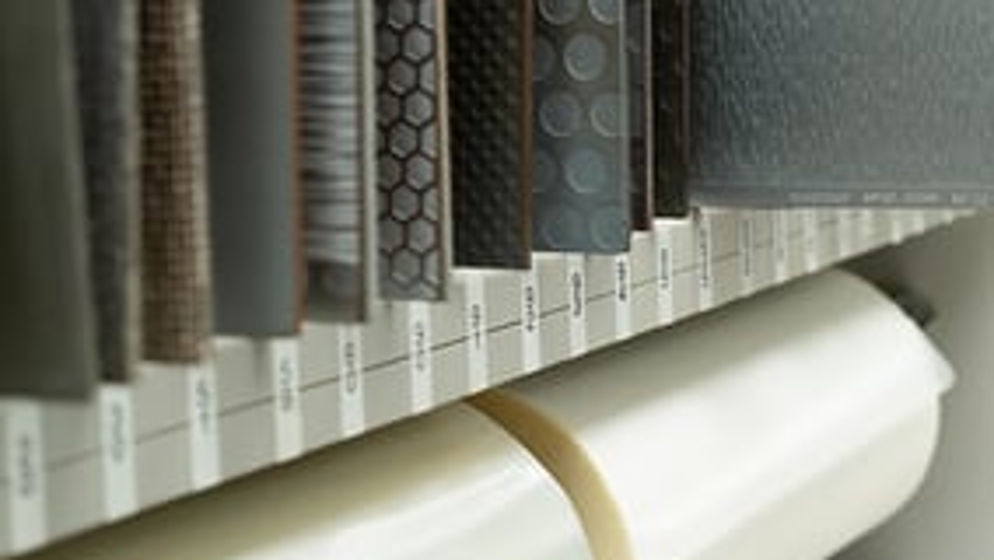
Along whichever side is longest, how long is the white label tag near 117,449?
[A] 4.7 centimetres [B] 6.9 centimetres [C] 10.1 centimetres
A
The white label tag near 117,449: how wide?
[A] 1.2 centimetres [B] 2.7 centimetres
A
